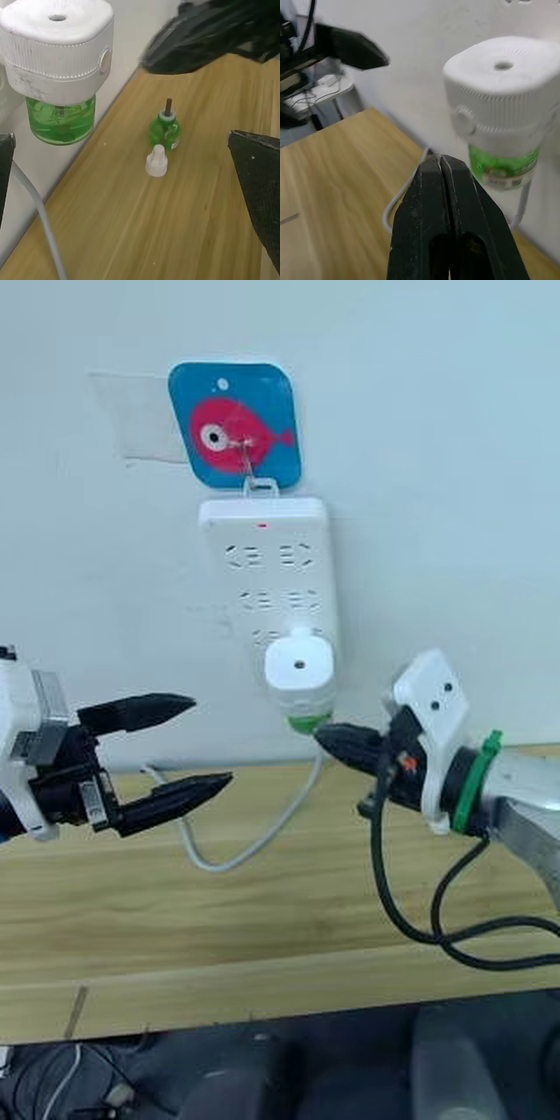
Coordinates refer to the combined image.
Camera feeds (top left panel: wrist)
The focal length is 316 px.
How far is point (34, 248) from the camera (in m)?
0.33
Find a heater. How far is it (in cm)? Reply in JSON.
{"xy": [56, 34], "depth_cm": 15.1}
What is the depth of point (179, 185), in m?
0.38
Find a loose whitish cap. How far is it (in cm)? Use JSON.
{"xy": [157, 162], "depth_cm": 38.8}
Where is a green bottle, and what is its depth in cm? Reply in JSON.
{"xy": [59, 118], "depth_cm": 18.9}
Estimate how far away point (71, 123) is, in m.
0.20
